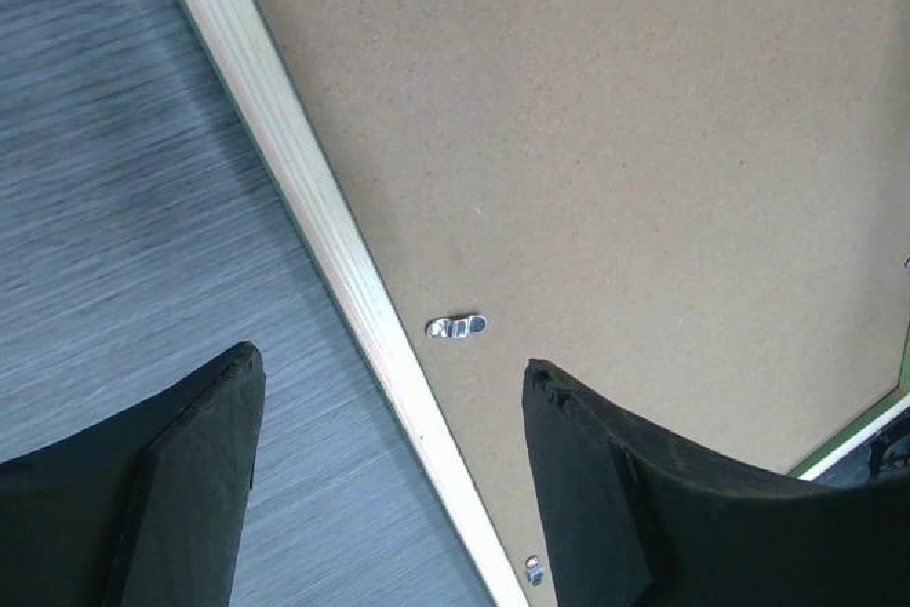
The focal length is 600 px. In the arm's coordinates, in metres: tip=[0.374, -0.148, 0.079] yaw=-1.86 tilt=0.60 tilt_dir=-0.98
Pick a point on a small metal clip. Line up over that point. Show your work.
Small metal clip: pixel (452, 326)
Where the gripper would land: (322, 278)
Offset right in the picture ≈ 0.048 m
Offset up in the picture ≈ -0.027 m
Picture right, in the arm's axes = (cos(yaw), sin(yaw)) = (cos(-1.86), sin(-1.86)) = (-0.285, -0.958)
Picture up, in the arm's axes = (-sin(yaw), cos(yaw)) = (0.958, -0.285)
Move = offset right * picture right + offset up * picture up = 0.048 * (-0.285, -0.958) + (-0.027) * (0.958, -0.285) = (-0.040, -0.038) m
New position = tip + move = (0.374, -0.148) + (-0.040, -0.038) = (0.334, -0.186) m
Length of the move = sqrt((-0.040)^2 + (-0.038)^2) = 0.055 m
Lined up before moving (within 0.02 m)? 0.055 >= 0.02, so no
